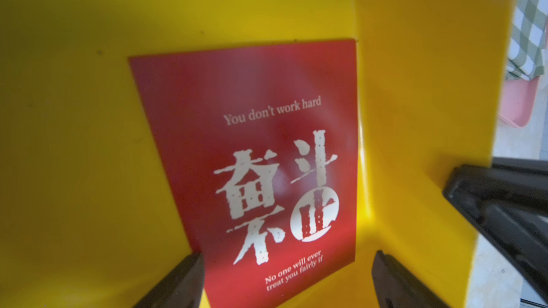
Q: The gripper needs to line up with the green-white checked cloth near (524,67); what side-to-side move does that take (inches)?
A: 13.6 inches right
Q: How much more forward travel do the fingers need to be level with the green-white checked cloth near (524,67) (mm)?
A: 245 millimetres
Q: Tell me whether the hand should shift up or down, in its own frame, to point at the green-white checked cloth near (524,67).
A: up
